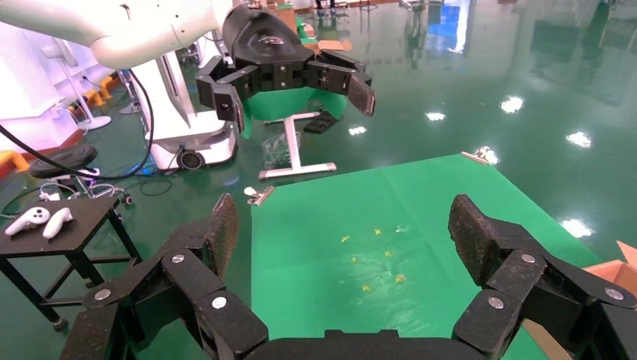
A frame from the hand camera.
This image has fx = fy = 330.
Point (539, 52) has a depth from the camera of 2.42 meters.
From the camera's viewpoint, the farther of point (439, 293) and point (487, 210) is point (487, 210).
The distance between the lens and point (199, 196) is 2.14 meters.
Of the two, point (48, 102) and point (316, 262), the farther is point (48, 102).
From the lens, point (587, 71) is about 2.13 meters away.
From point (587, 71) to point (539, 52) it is 0.40 meters.
